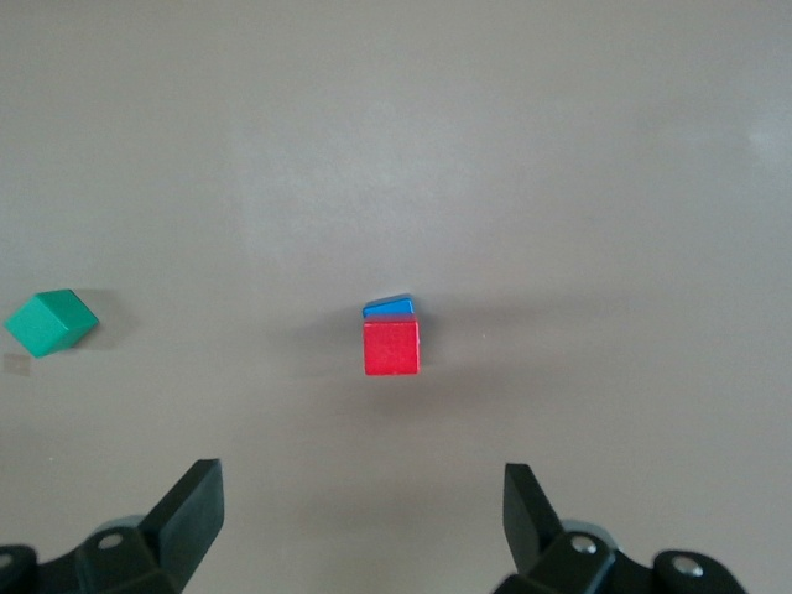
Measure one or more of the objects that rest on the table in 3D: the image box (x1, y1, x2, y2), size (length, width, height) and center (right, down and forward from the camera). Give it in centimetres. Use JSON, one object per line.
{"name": "green cube", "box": [5, 290, 99, 358], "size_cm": [5.8, 5.6, 5.0], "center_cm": [-35.8, 2.8, 50.7]}

